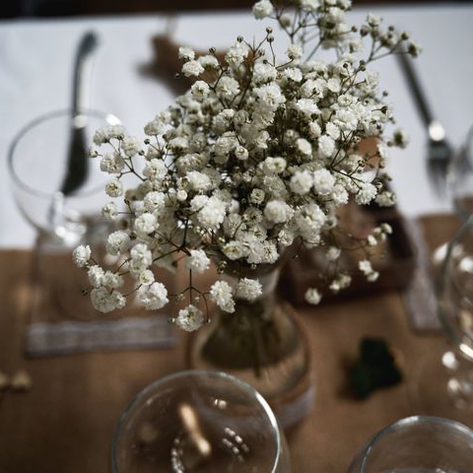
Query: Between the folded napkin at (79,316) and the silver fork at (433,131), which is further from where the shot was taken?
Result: the silver fork
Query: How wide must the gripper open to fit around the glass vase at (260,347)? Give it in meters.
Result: Just about 0.079 m.
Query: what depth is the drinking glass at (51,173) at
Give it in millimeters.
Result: It's roughly 769 mm from the lens.
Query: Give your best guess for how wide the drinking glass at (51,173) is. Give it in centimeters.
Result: About 7.3 cm.
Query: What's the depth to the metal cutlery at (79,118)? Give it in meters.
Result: Roughly 0.774 m.
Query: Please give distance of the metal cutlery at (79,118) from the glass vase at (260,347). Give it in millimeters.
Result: Around 246 mm, point to point.
